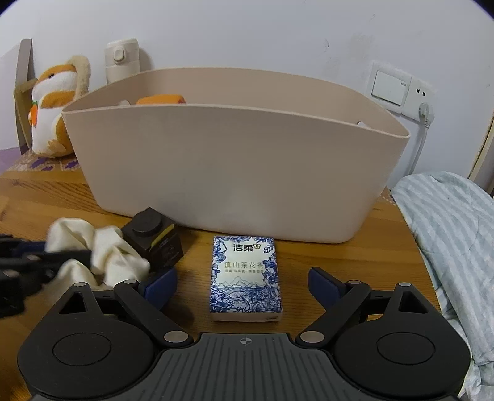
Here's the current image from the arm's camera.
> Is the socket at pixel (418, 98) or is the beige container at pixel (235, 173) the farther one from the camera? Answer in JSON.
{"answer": "socket"}
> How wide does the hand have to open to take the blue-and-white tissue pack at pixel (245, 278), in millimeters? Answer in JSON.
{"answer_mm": 46}
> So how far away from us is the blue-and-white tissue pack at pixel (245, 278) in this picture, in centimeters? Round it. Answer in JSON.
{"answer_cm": 15}
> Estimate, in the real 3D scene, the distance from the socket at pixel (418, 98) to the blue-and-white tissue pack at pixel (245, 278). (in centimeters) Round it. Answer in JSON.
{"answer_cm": 46}
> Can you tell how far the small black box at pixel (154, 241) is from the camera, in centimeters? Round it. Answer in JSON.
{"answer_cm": 14}
